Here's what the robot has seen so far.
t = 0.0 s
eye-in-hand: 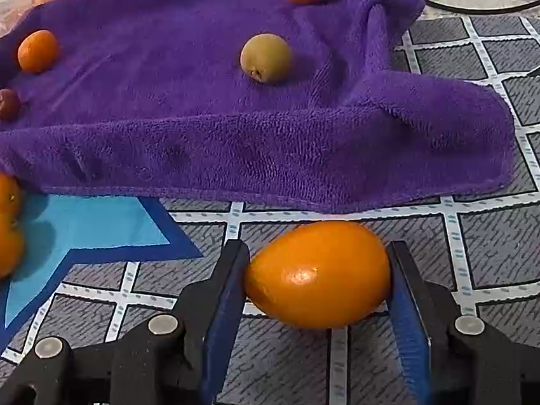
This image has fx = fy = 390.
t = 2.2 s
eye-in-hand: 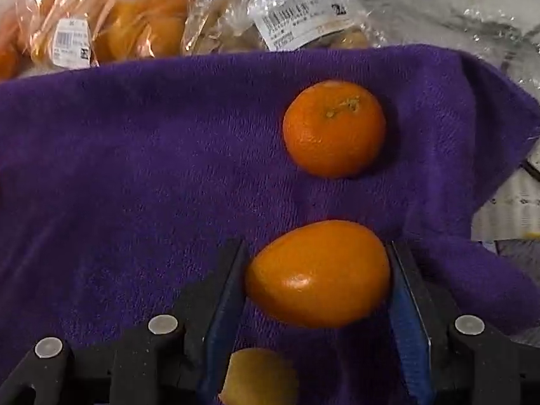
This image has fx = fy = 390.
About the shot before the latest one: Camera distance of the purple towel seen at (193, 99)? 8.1 inches
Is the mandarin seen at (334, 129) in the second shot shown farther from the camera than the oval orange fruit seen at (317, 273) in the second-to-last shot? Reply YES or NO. YES
